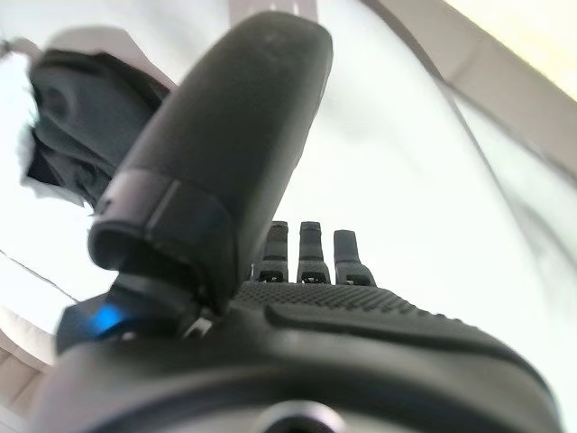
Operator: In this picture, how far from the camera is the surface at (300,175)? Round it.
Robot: The camera is 32 cm from the surface at (300,175).
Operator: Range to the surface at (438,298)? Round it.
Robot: Somewhere near 33 cm.
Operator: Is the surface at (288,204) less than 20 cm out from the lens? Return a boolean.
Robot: false
